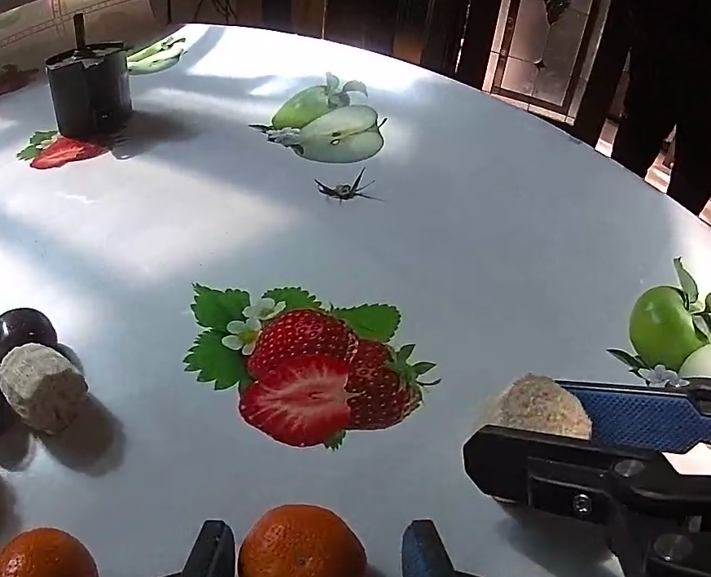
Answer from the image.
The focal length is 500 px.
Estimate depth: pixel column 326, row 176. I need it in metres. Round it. 0.27m
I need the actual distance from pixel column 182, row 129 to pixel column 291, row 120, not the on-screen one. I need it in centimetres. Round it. 7cm
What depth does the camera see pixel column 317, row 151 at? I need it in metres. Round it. 0.29m
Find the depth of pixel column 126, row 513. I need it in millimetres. 121mm
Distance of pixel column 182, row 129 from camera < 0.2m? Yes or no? no
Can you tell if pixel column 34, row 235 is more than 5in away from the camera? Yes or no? yes
